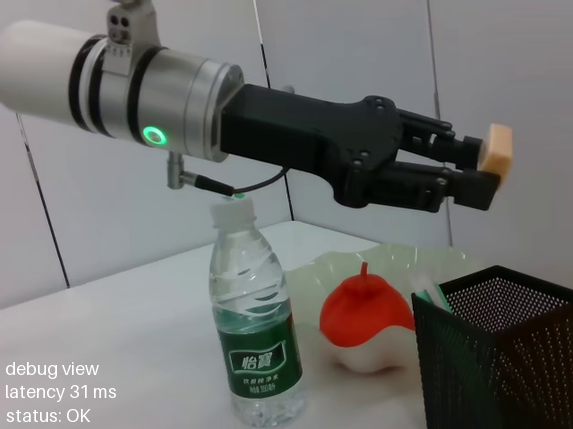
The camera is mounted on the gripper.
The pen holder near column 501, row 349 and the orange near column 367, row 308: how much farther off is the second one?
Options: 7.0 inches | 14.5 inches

7.0 inches

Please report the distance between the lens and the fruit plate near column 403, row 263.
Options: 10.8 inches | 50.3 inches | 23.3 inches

23.3 inches

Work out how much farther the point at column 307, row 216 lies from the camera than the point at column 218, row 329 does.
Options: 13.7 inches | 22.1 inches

22.1 inches

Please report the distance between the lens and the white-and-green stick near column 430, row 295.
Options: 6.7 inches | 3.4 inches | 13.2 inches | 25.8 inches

13.2 inches

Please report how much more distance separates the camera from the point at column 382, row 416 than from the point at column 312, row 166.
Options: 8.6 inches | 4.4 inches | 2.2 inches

4.4 inches

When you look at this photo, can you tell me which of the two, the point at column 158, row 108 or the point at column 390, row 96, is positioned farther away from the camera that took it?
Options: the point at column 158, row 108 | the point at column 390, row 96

the point at column 390, row 96

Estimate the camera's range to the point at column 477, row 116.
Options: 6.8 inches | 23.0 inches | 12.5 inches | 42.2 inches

23.0 inches

